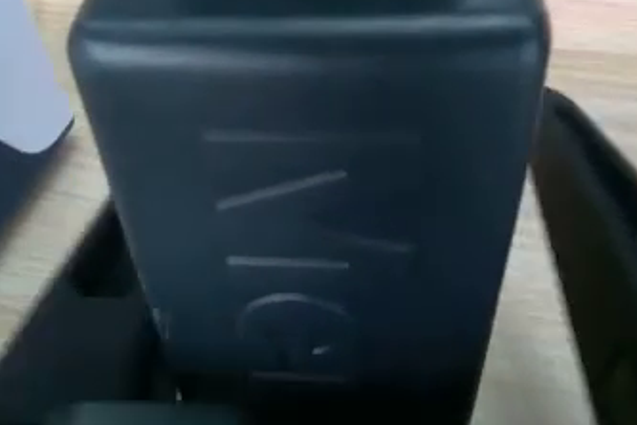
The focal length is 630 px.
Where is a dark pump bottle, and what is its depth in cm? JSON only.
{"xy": [310, 37], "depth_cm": 5.0}
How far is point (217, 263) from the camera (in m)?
0.064
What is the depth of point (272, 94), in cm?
5.2
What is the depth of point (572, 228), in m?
0.099
